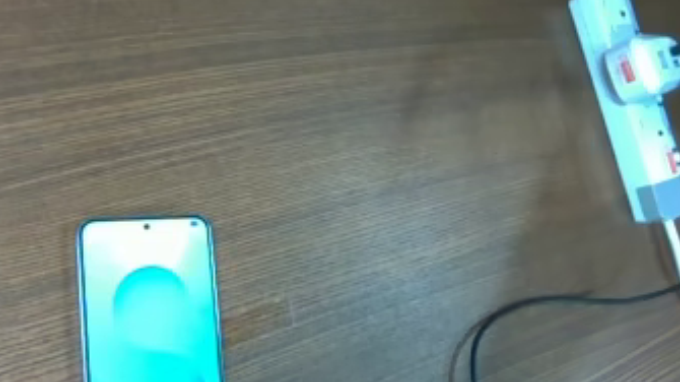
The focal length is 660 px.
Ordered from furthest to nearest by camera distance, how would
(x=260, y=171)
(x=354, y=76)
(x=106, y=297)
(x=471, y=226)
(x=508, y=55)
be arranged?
(x=508, y=55)
(x=471, y=226)
(x=354, y=76)
(x=260, y=171)
(x=106, y=297)

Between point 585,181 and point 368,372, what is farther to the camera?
point 585,181

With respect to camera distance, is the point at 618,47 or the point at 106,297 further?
the point at 618,47

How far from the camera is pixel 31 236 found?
0.314 metres

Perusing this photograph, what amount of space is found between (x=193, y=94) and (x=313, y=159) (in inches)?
3.30

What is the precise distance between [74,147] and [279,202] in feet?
0.393

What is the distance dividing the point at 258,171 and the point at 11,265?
144 millimetres

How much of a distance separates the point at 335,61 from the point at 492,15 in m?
0.161

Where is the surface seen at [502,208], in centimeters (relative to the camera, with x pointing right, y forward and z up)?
(11.7, 48.6, -1.2)

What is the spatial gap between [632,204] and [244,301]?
36.2 cm

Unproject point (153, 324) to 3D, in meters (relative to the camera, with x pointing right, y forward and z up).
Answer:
(-0.095, 0.329, -0.067)

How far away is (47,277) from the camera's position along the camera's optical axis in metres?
0.315

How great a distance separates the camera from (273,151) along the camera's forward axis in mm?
395

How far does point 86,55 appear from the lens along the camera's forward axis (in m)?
0.347

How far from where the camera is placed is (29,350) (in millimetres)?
304

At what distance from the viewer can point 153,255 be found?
0.336 metres

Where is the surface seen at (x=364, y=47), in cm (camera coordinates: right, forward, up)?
(1.6, 44.8, 9.7)

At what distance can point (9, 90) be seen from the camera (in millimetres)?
323

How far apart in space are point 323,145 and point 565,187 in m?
0.219

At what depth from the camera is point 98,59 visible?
350 millimetres

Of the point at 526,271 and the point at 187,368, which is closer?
the point at 187,368

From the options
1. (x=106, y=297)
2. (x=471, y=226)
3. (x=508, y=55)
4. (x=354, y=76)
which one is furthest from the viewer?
(x=508, y=55)

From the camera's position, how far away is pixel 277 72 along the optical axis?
0.408m
